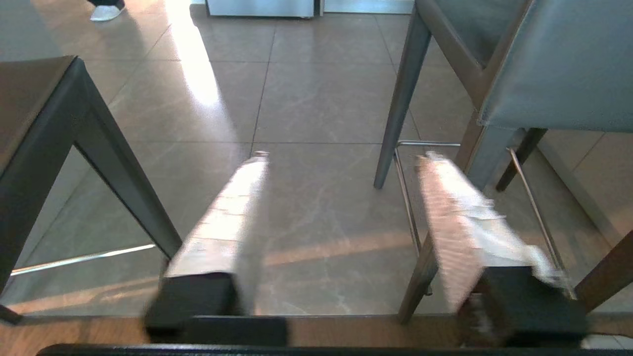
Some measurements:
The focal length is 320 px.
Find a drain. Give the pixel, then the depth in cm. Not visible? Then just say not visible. not visible
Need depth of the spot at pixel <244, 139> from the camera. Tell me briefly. Estimated at 113.4 cm.
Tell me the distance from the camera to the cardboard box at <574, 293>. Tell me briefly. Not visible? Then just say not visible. not visible
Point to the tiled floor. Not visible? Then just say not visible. <316, 99>
